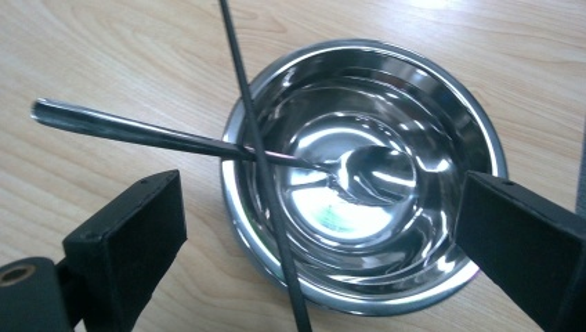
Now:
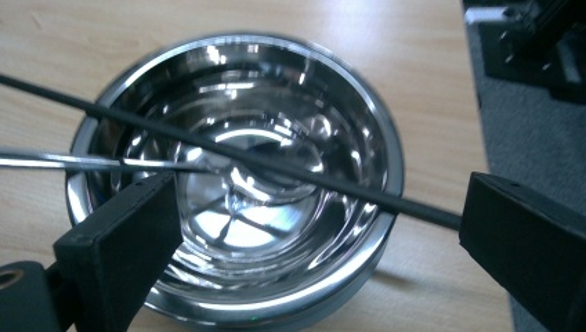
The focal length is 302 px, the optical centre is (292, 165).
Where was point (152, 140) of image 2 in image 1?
[276, 129]
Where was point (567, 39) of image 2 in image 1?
out of view
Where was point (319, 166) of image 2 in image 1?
[414, 184]
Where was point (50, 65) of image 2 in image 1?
[180, 28]
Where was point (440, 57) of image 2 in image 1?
[556, 82]
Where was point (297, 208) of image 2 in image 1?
[387, 213]
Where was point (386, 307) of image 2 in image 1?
[445, 315]
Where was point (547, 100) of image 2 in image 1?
out of view
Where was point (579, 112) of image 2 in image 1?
out of view
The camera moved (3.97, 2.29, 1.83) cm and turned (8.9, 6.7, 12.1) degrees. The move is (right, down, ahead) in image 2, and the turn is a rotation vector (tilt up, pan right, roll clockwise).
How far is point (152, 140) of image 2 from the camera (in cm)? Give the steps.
In image 1: (276, 129)
Lens distortion: small
With the camera's turn undone = (276, 129) rotated by (-8.9, -6.7, -12.1) degrees = (238, 184)
Parallax in x = 238 − 152 = 86 px
Pixels from centre = 238 − 292 = -54 px
Depth = (focal length × move right − pixels from centre × move ahead) ÷ parallax = (302 × 3.97 − (-54) × 1.83) ÷ 86 = (1198.94 − (-98.82)) ÷ 86 = 1297.76 ÷ 86 = 15.1 cm
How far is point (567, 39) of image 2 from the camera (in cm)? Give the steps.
In image 1: out of view, so can't triangulate
Depth by eye ≈ 123.3 cm
